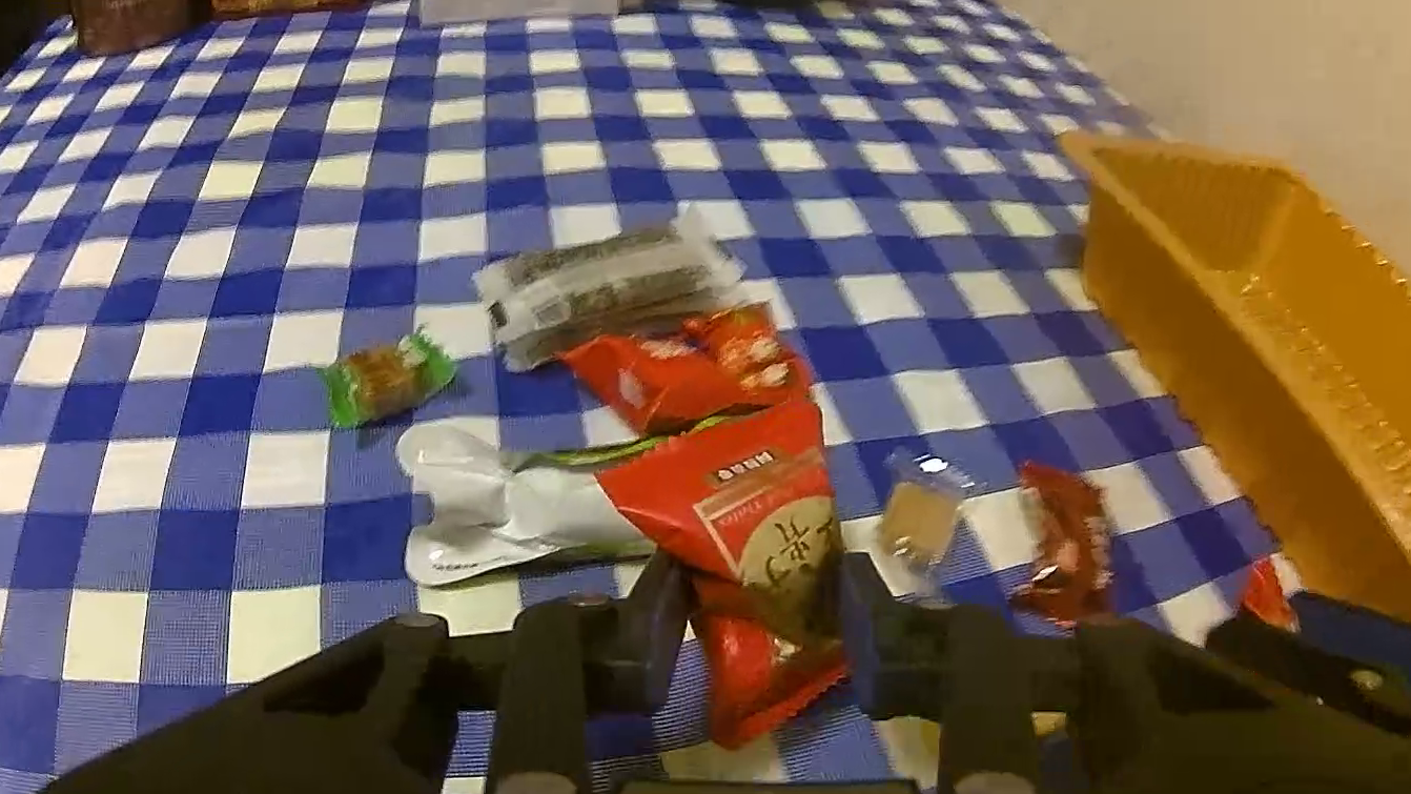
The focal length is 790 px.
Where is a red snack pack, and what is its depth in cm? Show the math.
Pixel: (736, 497)
Edge pixels: (704, 429), (762, 620)
Size in the image = sqrt((762 - 704)^2 + (620 - 429)^2) = 200 px
True size ≈ 4.0 cm
Depth = focal length * true size / size in the image = 790 * 4.0 / 200 = 15.8 cm
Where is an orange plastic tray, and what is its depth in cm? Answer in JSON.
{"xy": [1403, 521], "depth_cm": 18.1}
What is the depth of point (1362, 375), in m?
0.339
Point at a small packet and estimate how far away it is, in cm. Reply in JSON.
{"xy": [374, 383], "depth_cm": 21.6}
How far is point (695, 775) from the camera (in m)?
0.168
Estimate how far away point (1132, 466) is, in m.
0.268
